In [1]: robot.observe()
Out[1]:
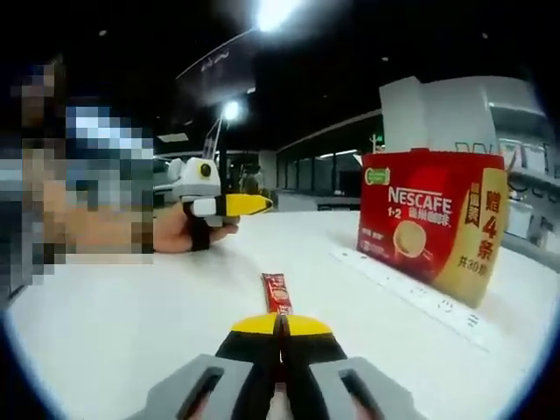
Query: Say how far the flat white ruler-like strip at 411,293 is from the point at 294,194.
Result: ~2430 millimeters
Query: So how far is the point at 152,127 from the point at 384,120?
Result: ~4591 millimeters
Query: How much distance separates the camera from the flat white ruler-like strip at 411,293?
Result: ~163 millimeters
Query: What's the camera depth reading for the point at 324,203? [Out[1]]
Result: ~2113 millimeters
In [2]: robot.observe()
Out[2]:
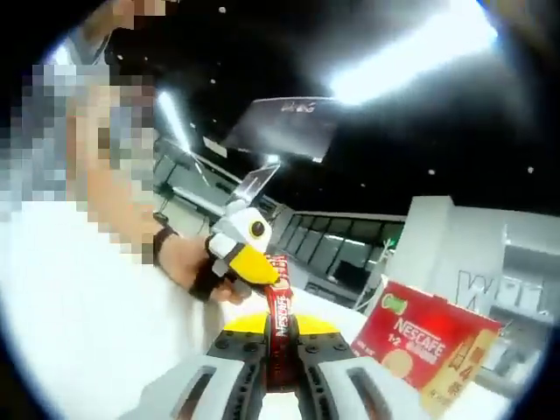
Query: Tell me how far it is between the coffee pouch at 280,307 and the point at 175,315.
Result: ~140 millimeters
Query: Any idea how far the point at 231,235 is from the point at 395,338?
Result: ~302 millimeters
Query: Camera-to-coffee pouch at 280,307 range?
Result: ~120 millimeters
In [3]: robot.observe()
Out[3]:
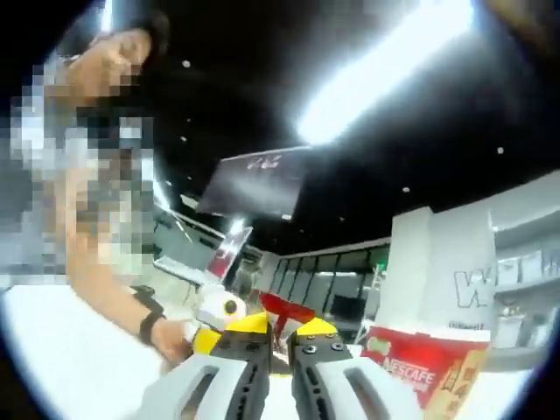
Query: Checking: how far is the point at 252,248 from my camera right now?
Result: ~5640 millimeters
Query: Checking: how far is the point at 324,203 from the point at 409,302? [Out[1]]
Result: ~2030 millimeters
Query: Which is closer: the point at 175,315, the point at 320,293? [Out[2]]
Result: the point at 175,315
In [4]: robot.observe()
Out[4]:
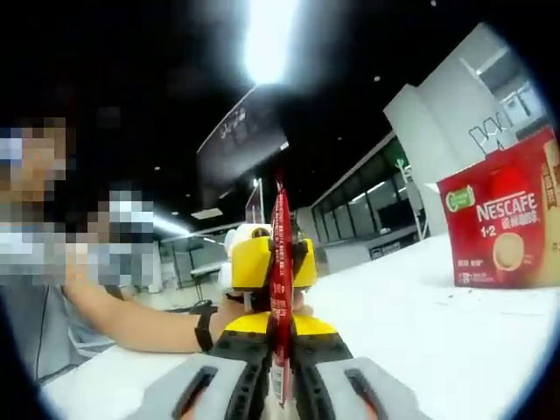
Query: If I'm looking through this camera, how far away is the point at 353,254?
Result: ~2129 millimeters
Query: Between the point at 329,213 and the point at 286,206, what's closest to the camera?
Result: the point at 286,206
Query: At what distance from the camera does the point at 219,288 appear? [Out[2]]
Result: ~225 millimeters
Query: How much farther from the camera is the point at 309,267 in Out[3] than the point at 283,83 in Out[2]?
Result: 3205 millimeters
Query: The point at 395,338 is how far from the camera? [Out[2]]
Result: ~215 millimeters
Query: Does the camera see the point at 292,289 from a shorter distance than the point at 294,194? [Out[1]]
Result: yes
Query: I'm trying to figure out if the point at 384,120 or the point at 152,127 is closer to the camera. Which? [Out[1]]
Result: the point at 384,120
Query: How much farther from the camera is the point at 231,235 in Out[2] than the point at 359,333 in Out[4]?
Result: 56 millimeters
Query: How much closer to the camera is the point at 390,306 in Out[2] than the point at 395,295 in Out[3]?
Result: 1771 millimeters
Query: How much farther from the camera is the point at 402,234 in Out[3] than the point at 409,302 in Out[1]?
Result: 2201 millimeters
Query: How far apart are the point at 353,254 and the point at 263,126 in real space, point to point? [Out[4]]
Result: ~1945 millimeters
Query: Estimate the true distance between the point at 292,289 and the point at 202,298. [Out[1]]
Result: ~96 millimeters
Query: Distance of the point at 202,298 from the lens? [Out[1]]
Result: ~166 millimeters
